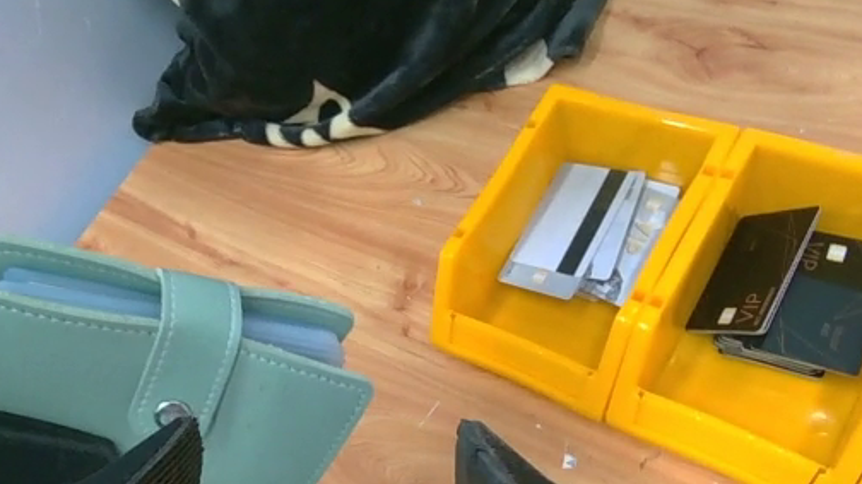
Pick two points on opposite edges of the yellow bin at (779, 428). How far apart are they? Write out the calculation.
Actual span: about 18.2 cm
Opposite edges: (718, 470), (860, 156)
Span in pixels = sqrt((860 - 718)^2 + (470 - 156)^2) = 345 px
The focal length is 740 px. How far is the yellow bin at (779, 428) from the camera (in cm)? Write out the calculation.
Depth = focal length * actual span / span in pixels = 740 * 18.2 / 345 = 39.0 cm
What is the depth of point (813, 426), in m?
0.402
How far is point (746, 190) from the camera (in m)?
0.431
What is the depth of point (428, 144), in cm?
58.6
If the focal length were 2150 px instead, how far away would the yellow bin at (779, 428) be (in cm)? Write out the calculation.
Depth = focal length * actual span / span in pixels = 2150 * 18.2 / 345 = 113.4 cm
